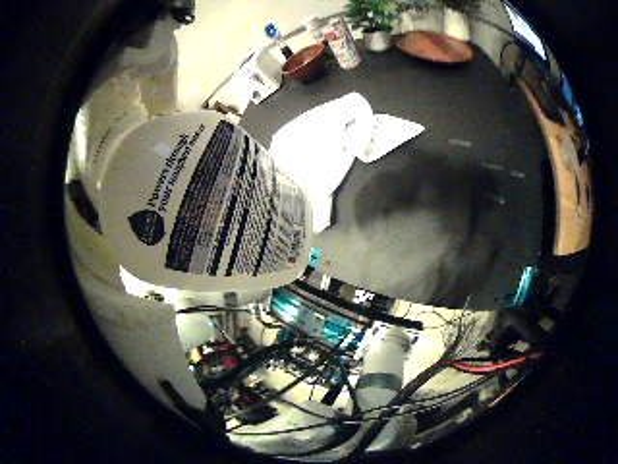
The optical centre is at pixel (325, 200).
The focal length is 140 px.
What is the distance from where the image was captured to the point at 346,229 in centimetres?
28.9

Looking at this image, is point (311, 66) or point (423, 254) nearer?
point (423, 254)

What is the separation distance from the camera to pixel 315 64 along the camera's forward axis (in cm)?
37.2

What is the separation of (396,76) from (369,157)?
285 millimetres

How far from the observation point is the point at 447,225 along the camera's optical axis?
0.208m

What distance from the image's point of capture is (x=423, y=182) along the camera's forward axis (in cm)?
24.2

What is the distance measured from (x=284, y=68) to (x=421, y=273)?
2.434 ft

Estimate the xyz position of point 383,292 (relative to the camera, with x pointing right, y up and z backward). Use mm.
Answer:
(102, -181, -228)

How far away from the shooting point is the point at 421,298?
195 mm

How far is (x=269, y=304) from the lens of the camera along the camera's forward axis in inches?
16.32

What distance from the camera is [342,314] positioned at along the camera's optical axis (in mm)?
324

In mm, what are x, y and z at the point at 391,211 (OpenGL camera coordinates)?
(117, -30, -258)

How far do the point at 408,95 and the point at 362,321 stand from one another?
58.8 centimetres

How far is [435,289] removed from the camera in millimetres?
189

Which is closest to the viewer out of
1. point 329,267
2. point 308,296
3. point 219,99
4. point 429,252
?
point 429,252

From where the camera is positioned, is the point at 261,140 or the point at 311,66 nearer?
the point at 311,66

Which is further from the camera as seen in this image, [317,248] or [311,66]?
[311,66]

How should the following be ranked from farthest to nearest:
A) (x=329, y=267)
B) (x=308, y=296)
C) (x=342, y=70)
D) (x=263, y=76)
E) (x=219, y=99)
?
1. (x=219, y=99)
2. (x=263, y=76)
3. (x=342, y=70)
4. (x=308, y=296)
5. (x=329, y=267)

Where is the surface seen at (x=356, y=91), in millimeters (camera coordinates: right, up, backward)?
(80, 297, -357)

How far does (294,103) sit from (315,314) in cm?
68.9

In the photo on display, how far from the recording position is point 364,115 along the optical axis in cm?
26.6

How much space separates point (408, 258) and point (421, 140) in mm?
233

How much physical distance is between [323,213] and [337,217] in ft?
0.098
